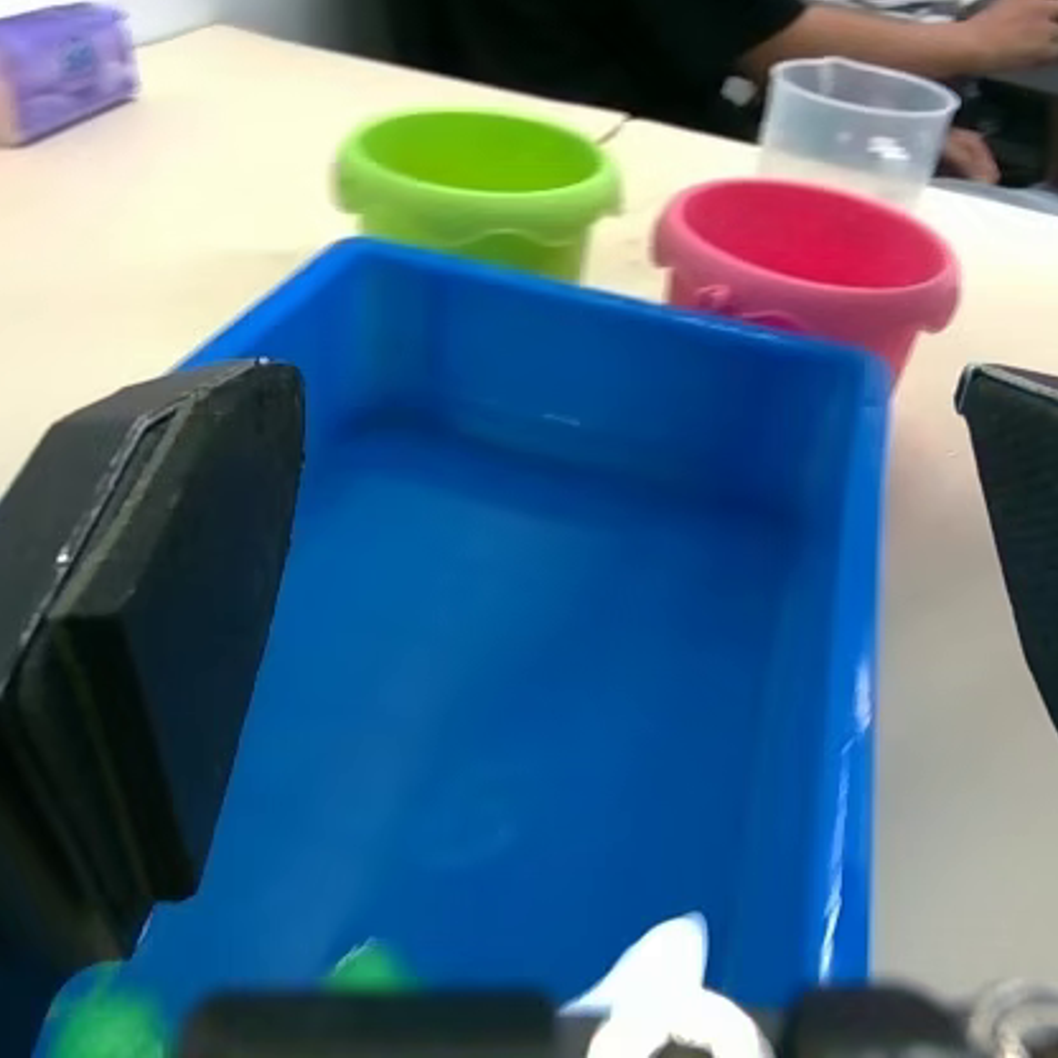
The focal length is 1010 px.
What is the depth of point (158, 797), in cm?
6.6
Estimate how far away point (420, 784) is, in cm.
25.4
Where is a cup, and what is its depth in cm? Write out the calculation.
Location: (860, 128)
Opposite edges: (766, 108), (940, 148)
Size in the image = √((940 - 766)² + (148 - 108)²) = 179 px
Actual size ≈ 9.2 cm
Depth = focal length × actual size / size in the image = 1010 × 9.2 / 179 = 51.9 cm
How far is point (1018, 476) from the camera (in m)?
0.090
